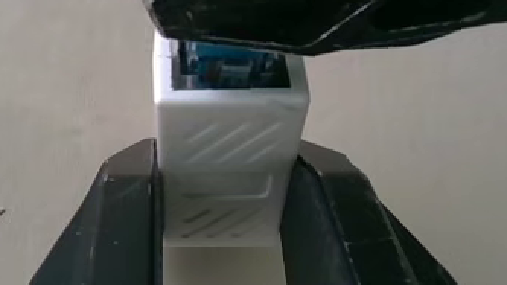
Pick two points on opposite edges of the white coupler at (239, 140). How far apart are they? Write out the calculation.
Actual size ~ 1.9 cm
Endpoints: (157, 140), (299, 140)
Size in pixels = 299 - 157 = 142 px
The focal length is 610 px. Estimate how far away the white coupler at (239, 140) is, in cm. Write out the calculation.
Depth = focal length * actual size / size in pixels = 610 * 1.9 / 142 = 8.2 cm
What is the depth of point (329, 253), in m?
0.069
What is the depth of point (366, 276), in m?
0.063
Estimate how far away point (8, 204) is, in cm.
10.7
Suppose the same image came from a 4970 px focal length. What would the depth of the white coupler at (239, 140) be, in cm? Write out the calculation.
Depth = focal length * actual size / size in pixels = 4970 * 1.9 / 142 = 66.5 cm
